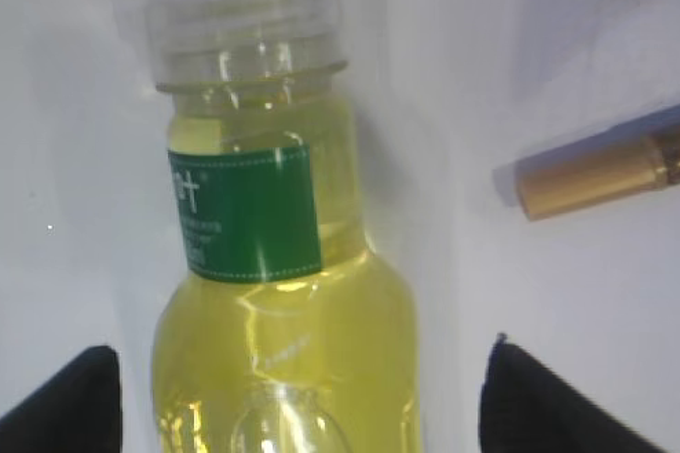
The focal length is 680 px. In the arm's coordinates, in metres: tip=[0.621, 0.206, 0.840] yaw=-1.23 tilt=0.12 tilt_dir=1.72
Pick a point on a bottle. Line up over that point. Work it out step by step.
Bottle: at (281, 361)
Spot straight below the gripper: (309, 350)
Error right in the picture ≈ -0.005 m
Error up in the picture ≈ -0.002 m
Picture right, in the arm's axes = (cos(yaw), sin(yaw)) = (cos(-1.23), sin(-1.23)) = (0.334, -0.942)
Picture up, in the arm's axes = (-sin(yaw), cos(yaw)) = (0.942, 0.334)
Move = error right · picture right + error up · picture up = -0.005 · (0.334, -0.942) + (-0.002) · (0.942, 0.334) = (-0.004, 0.004) m
Goal = tip + move = (0.621, 0.206) + (-0.004, 0.004) = (0.617, 0.210) m
Length of the move = √((-0.004)² + 0.004²) = 0.006 m
Lined up already (within 0.02 m)? 0.006 < 0.02, so yes
